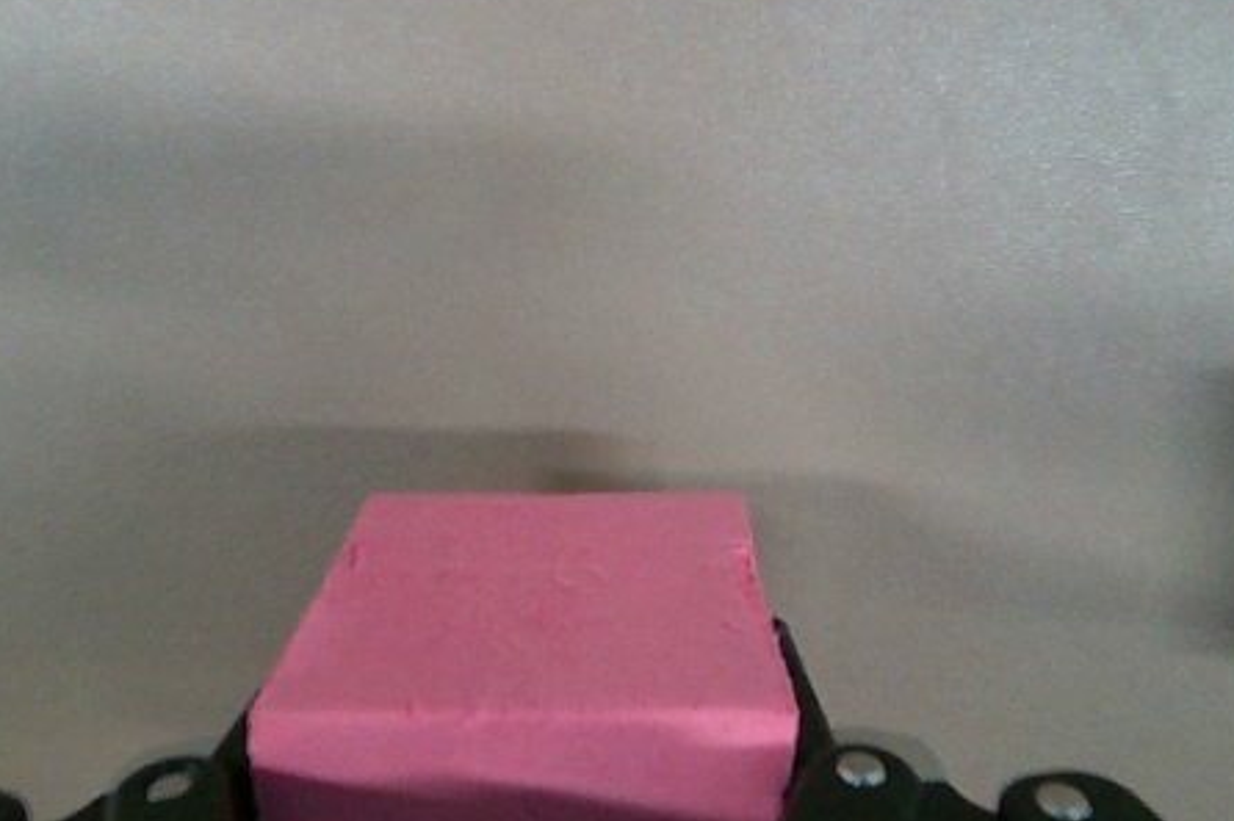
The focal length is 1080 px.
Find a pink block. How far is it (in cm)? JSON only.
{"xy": [527, 717], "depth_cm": 11.1}
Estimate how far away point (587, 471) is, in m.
0.215
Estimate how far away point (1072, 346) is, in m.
0.210
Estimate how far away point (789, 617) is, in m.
0.218
